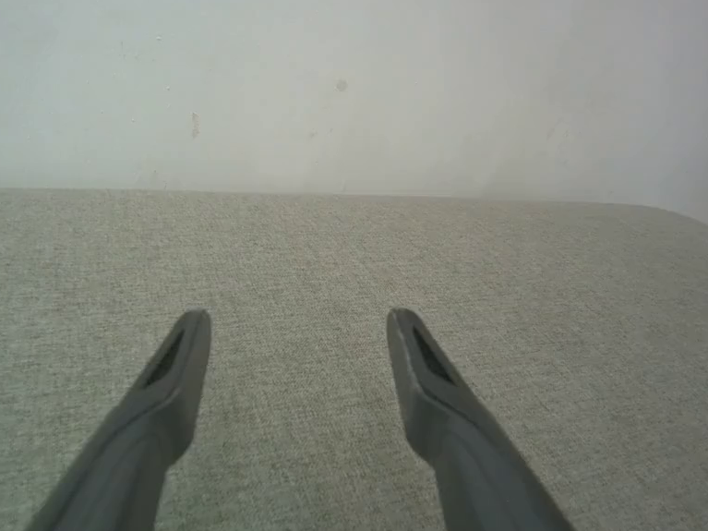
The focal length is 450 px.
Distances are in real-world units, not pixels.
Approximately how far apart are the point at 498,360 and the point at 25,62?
356 mm

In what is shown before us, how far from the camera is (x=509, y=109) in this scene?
49.2cm

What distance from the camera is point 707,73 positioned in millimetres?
579

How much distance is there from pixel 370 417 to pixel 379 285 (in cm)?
6.8

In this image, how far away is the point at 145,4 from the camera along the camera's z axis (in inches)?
11.88

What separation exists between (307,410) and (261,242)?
9.4 centimetres

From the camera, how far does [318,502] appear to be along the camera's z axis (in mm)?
123

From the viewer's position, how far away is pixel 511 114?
19.64 inches

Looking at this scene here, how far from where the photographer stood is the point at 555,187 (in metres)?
0.604

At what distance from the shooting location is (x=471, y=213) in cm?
28.0

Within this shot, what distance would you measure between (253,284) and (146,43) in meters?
0.244

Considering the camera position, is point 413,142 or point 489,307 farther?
point 413,142

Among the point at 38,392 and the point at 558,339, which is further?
the point at 558,339

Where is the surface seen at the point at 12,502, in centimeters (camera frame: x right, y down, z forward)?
(-8.3, 5.8, 10.3)

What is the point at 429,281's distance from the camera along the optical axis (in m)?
0.212

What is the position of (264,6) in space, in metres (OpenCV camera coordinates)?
(-0.068, -0.197, 0.334)

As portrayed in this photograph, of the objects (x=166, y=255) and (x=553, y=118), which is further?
(x=553, y=118)

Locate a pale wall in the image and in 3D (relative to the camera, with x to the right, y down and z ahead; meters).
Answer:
(282, 55), at (-0.059, -0.171, 0.362)
